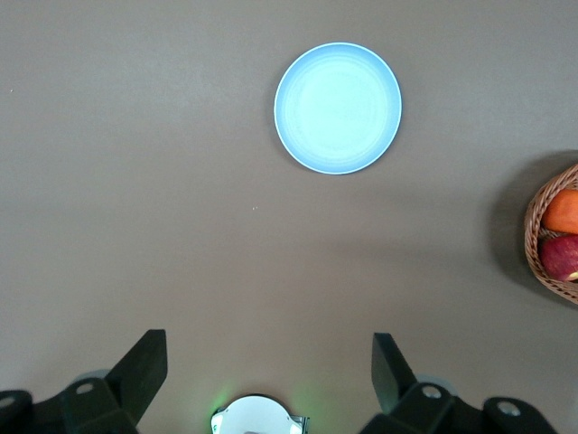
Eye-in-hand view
Teleop here, how wide is the blue plate at 339,108 so I can set the jaws? (in cm) Digits only.
Answer:
20.1
Where along the depth axis is the blue plate at 339,108, counting from the camera? (in cm) Digits only.
Answer:
56.4
Camera distance of the red apple at 562,256? (in cm) Digits only.
Answer:
51.8
